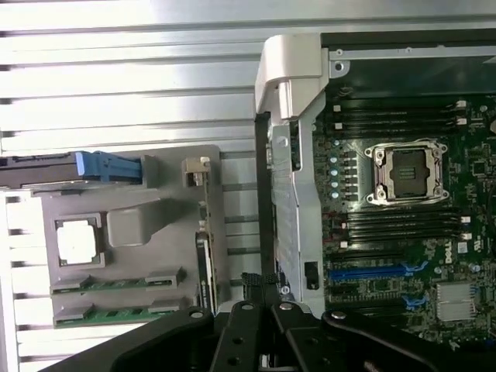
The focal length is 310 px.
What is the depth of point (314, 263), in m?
0.214
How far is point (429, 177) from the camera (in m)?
0.362
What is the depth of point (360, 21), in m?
0.376
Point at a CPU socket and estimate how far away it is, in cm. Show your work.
Location: (408, 167)
Edges: (374, 173), (441, 171)
Apparent span = √((441 - 374)² + (173 - 171)²) = 67 px
Physical span ≈ 8.2 cm
Distance = focal length · physical span / apparent span = 310 · 8.2 / 67 = 37.9 cm
